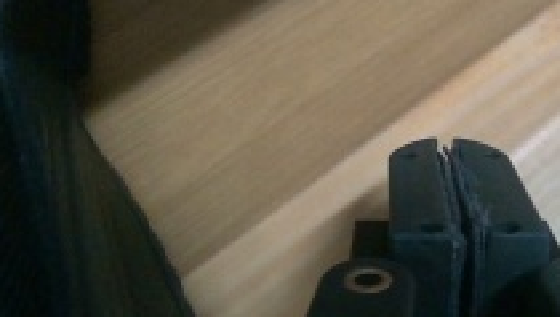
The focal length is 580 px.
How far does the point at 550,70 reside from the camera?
12.9 cm

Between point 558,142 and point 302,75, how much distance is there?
66mm

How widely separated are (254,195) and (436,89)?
0.05m

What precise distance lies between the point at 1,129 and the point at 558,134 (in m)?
0.11

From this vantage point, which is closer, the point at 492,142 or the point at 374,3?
the point at 492,142

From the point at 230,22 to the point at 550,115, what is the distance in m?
0.09

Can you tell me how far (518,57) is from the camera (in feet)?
0.43

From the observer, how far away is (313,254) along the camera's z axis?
0.397 ft

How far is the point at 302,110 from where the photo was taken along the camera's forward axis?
0.481 ft

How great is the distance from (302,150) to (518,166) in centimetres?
5.1

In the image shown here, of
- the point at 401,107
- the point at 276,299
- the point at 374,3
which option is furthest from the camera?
the point at 374,3

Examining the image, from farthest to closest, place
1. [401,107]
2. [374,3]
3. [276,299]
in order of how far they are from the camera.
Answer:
[374,3], [401,107], [276,299]

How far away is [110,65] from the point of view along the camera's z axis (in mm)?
172

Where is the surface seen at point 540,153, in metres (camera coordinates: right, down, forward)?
(0.061, -0.001, 0.127)

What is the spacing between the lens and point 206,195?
0.14 m

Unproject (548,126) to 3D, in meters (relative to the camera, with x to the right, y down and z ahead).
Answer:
(0.064, -0.008, 0.130)

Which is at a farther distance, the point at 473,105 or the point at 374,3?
the point at 374,3

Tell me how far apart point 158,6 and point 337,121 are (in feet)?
0.24

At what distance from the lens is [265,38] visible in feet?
0.54

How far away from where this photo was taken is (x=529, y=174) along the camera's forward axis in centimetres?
12.5

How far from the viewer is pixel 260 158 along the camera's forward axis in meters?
0.14

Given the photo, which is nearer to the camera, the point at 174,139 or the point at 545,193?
the point at 545,193

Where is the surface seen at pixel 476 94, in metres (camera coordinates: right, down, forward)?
(0.046, -0.015, 0.130)
